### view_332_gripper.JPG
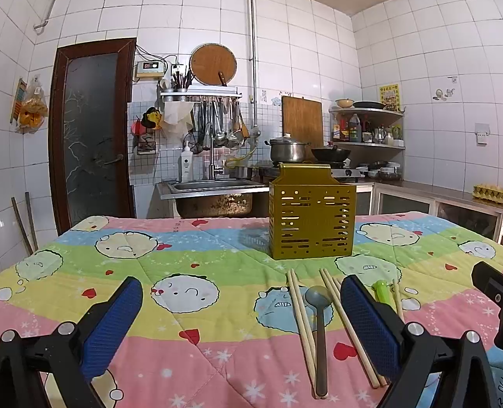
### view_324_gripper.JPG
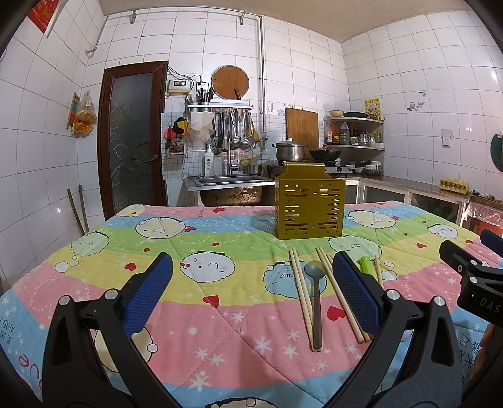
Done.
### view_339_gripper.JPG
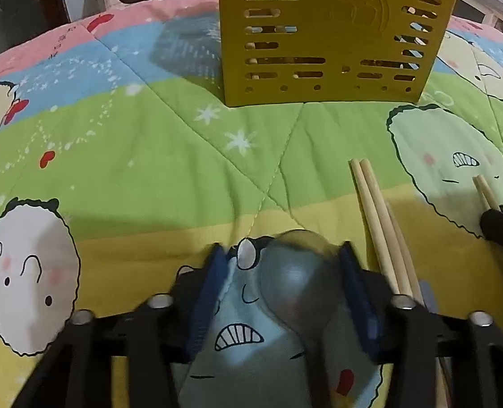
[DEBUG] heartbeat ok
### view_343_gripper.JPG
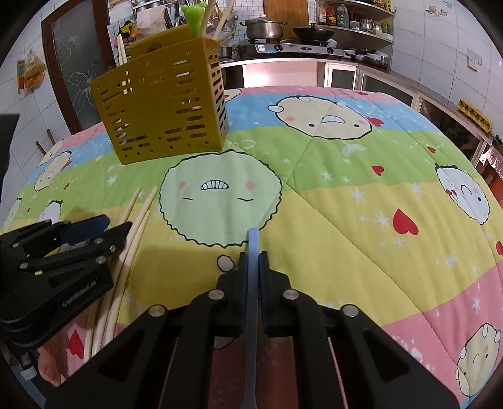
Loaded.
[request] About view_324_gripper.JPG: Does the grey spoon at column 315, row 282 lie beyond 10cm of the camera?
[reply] yes
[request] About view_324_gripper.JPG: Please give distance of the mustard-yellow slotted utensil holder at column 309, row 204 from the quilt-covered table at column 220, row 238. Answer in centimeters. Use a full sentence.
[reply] The distance from the mustard-yellow slotted utensil holder at column 309, row 204 to the quilt-covered table at column 220, row 238 is 20cm.
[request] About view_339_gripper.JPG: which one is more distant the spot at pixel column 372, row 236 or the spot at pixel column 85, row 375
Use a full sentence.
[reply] Comparing the spot at pixel column 372, row 236 with the spot at pixel column 85, row 375, the object at greater depth is the spot at pixel column 372, row 236.
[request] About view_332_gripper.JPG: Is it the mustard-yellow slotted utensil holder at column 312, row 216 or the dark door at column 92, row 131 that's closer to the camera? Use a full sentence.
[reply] From the camera's viewpoint, the closer of the mustard-yellow slotted utensil holder at column 312, row 216 and the dark door at column 92, row 131 is the mustard-yellow slotted utensil holder.
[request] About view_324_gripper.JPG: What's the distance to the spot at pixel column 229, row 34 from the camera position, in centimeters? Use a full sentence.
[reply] The camera sees the spot at pixel column 229, row 34 at a depth of 145cm.
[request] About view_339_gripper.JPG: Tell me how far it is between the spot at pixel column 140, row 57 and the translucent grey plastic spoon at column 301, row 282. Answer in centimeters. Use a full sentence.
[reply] Taking depth into account, the spot at pixel column 140, row 57 and the translucent grey plastic spoon at column 301, row 282 are 21cm apart.
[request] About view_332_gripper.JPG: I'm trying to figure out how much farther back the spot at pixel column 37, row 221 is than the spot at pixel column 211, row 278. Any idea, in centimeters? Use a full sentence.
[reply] How much farther the spot at pixel column 37, row 221 is than the spot at pixel column 211, row 278 from the camera: 91cm.
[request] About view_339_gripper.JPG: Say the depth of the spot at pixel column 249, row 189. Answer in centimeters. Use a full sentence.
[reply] Looking through the camera, the spot at pixel column 249, row 189 is about 14cm away.
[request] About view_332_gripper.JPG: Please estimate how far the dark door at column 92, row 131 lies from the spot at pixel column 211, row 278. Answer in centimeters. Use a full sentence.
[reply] The actual distance between the dark door at column 92, row 131 and the spot at pixel column 211, row 278 is close to 159cm.
